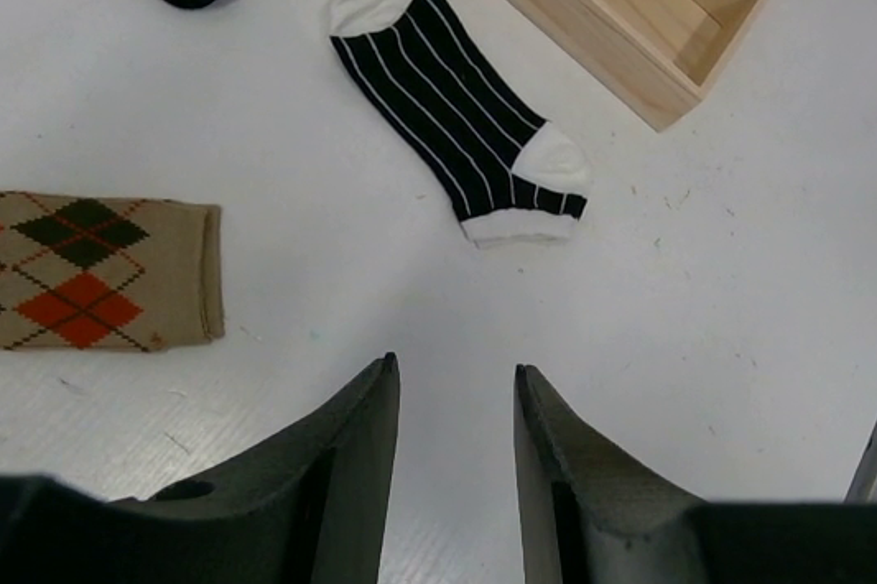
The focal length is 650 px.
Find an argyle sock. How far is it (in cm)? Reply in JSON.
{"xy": [81, 267], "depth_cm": 31.4}
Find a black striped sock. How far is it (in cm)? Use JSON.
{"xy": [459, 107], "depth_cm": 39.8}
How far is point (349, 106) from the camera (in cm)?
38.4
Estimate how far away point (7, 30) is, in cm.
33.2
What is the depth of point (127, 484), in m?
0.311
